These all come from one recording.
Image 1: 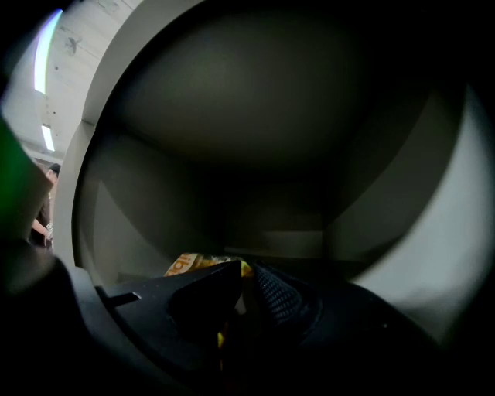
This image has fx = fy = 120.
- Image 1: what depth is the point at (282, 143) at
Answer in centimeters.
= 16.8
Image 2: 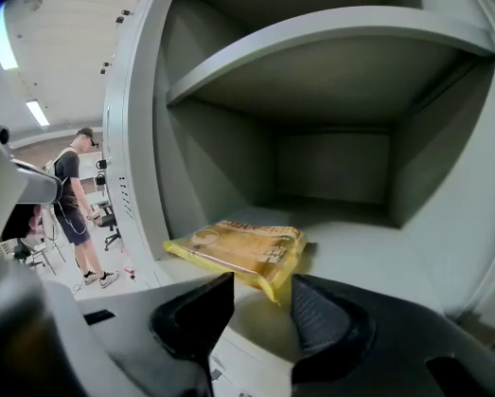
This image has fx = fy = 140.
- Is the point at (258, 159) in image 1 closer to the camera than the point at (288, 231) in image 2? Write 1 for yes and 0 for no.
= 0
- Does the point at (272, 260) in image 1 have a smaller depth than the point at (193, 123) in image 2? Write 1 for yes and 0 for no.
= 0
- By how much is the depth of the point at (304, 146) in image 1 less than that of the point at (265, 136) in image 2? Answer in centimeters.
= 19.3
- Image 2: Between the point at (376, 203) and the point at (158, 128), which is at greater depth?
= point at (376, 203)
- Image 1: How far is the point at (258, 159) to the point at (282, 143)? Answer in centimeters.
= 6.1
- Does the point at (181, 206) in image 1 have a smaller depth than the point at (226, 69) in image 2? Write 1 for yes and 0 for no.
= 0
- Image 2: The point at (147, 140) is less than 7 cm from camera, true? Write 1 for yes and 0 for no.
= 0
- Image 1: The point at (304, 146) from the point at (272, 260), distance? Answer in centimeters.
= 30.6
